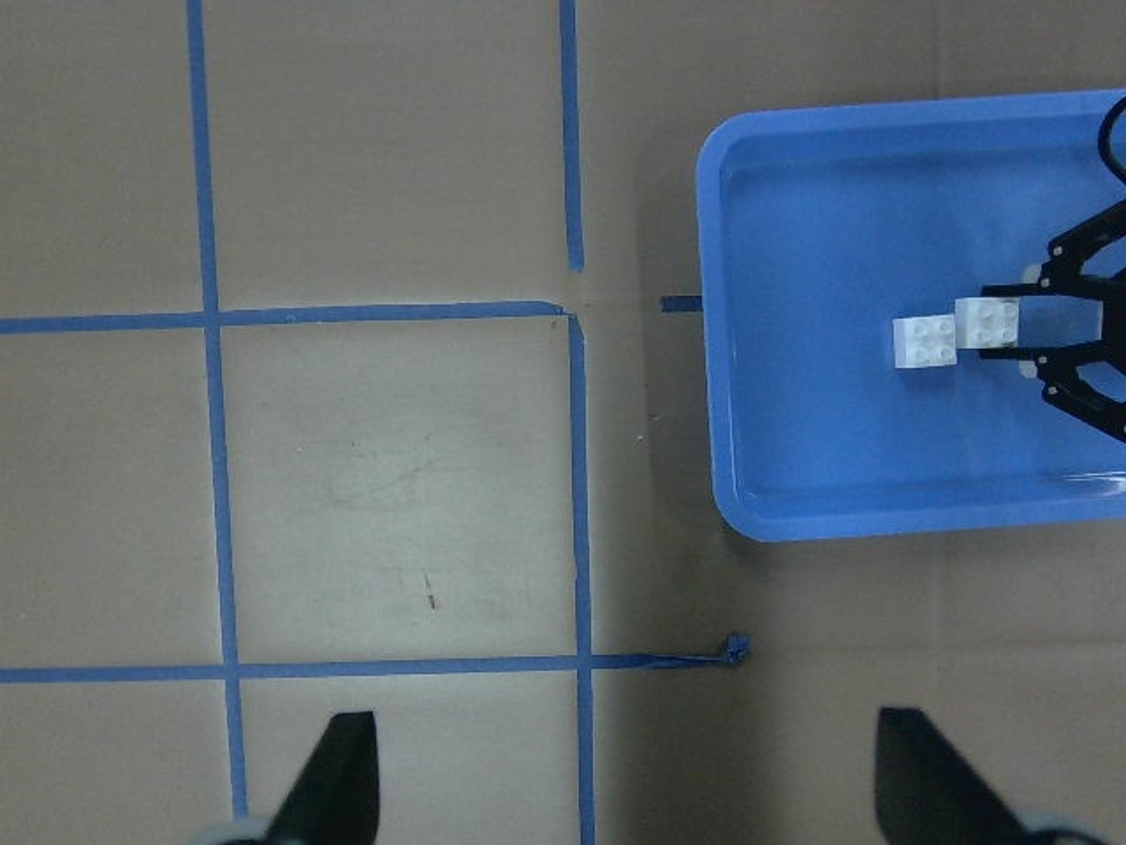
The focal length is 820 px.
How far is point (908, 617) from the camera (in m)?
0.551
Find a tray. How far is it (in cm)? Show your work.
Location: (880, 520)
Edge pixels: (906, 102), (930, 529)
Size in the image = sqrt((930 - 906)^2 + (529 - 102)^2) = 428 px
Actual size: about 26.4 cm
Distance = focal length * actual size / size in the image = 820 * 26.4 / 428 = 50.6 cm
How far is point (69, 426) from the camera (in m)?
0.544
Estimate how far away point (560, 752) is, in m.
0.559
